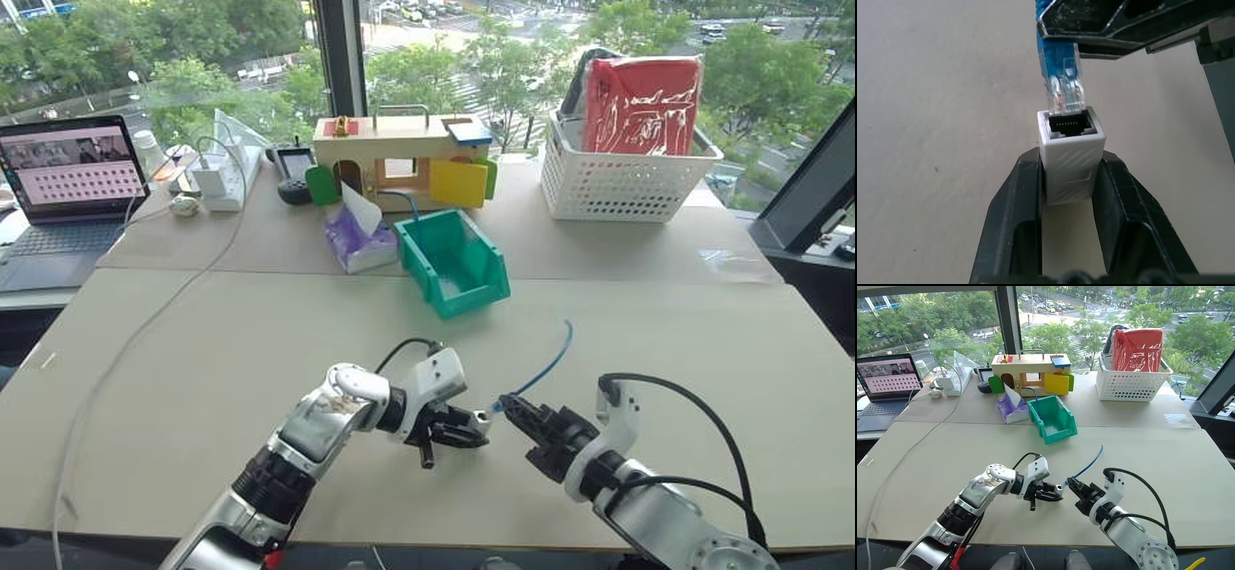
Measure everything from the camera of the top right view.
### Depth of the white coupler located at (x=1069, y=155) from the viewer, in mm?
75

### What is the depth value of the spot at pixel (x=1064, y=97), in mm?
73

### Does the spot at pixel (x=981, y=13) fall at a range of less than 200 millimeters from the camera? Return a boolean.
true

